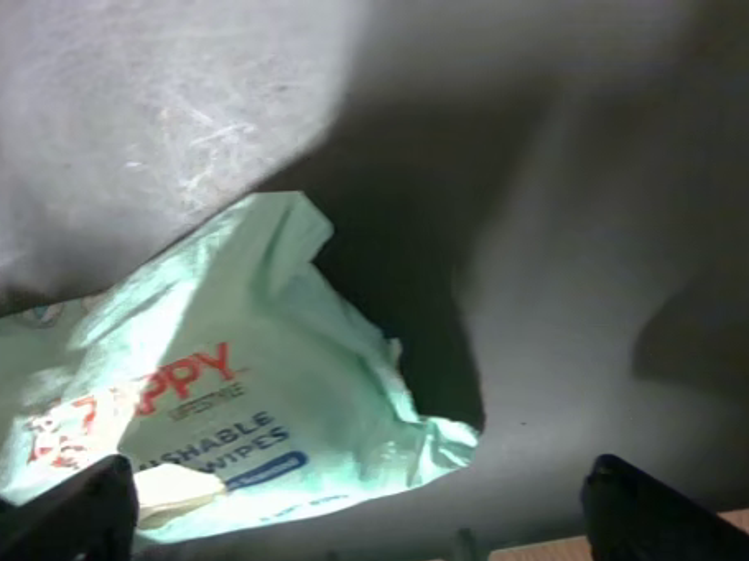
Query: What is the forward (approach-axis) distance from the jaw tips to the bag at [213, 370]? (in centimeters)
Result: 0.8
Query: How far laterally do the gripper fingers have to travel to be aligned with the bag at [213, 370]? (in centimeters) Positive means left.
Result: +2.4
